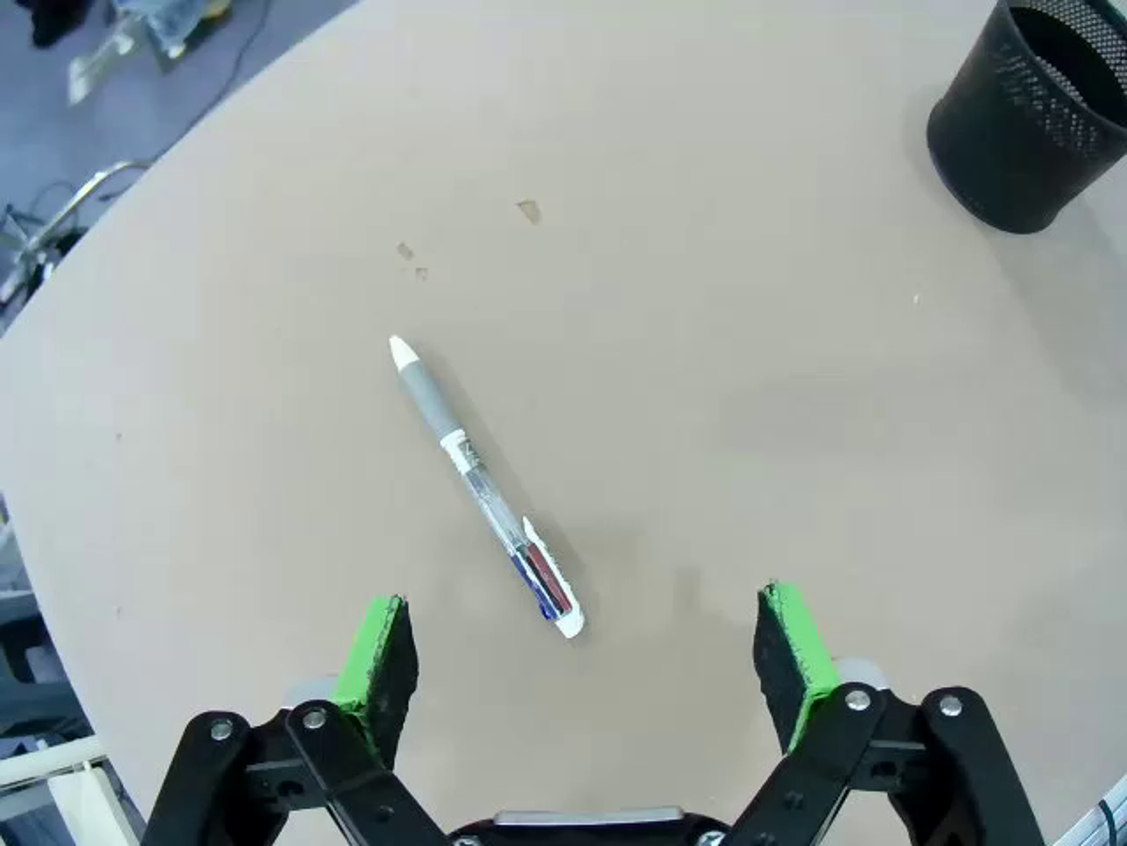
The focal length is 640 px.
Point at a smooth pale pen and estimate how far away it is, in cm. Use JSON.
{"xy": [525, 550], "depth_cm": 24.1}
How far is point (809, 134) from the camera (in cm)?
25.1
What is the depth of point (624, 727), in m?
0.233
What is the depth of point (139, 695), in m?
0.264
